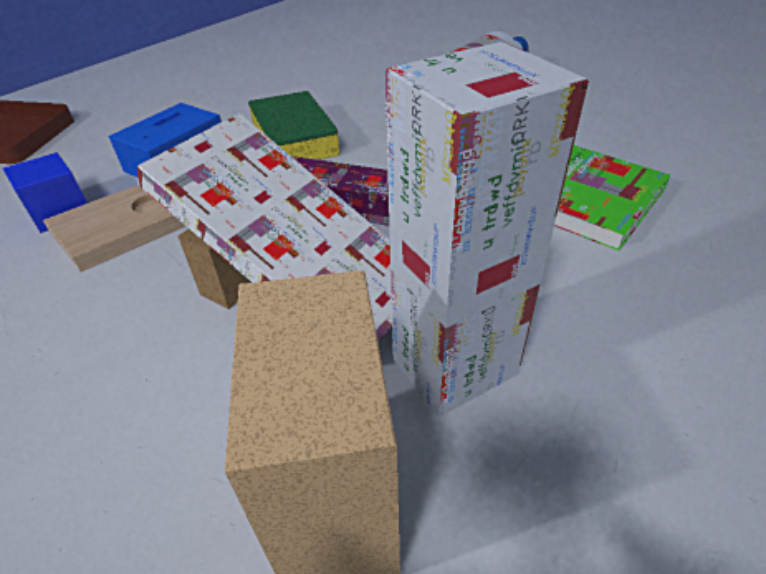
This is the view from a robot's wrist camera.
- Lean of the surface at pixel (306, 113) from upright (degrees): 90
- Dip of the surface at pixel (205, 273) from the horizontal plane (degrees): 90
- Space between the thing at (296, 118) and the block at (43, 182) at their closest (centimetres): 17.4
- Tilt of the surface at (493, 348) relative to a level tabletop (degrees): 90
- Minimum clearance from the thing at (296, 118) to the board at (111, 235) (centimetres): 9.5
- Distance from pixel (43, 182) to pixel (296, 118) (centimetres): 24.2
